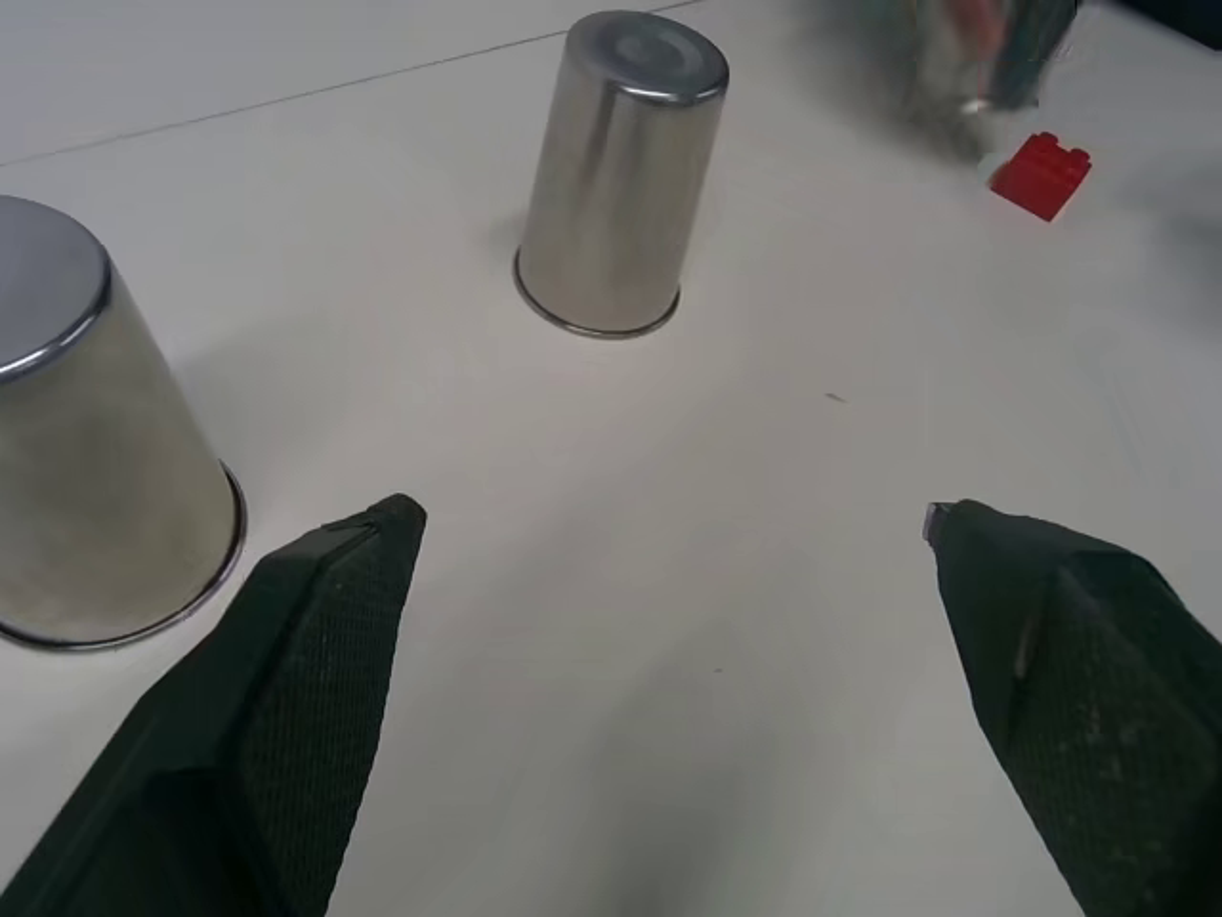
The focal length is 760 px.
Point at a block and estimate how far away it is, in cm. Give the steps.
Position in the image: (1039, 178)
Edge pixels: (1021, 207), (1058, 140)
Size in the image = √((1058 - 1021)² + (207 - 140)²) = 77 px
Physical size ≈ 3.6 cm
Distance = focal length × physical size / size in the image = 760 × 3.6 / 77 = 35.5 cm
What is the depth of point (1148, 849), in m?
0.061
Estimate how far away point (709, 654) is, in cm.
18.7
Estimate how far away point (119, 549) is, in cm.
15.4
